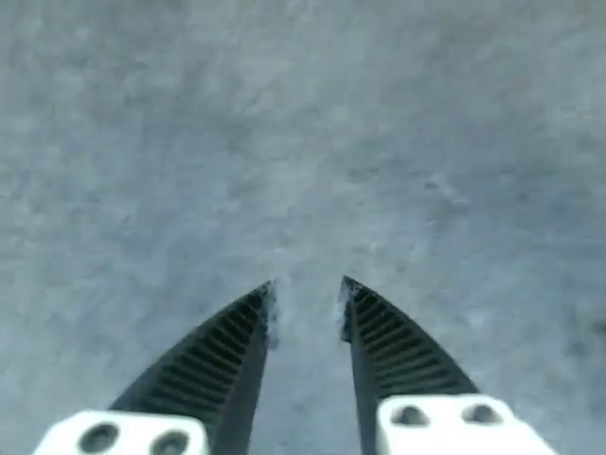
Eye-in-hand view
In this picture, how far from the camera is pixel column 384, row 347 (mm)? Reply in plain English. Along the camera's viewing axis, pixel column 384, row 347 is 101 mm out.
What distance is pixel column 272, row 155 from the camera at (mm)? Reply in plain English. Pixel column 272, row 155 appears at a camera distance of 233 mm.
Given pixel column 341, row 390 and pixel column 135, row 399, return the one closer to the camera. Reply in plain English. In the comparison between pixel column 341, row 390 and pixel column 135, row 399, the closer to the camera is pixel column 135, row 399.
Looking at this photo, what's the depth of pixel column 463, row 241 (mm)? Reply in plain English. From the viewpoint of this photo, pixel column 463, row 241 is 211 mm away.
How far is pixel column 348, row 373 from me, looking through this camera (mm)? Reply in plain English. The scene depth at pixel column 348, row 373 is 222 mm.
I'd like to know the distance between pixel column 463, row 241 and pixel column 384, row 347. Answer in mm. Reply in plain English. distance from pixel column 463, row 241 to pixel column 384, row 347 is roughly 127 mm
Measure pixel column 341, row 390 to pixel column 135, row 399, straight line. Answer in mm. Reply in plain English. Straight-line distance, pixel column 341, row 390 to pixel column 135, row 399: 158 mm.
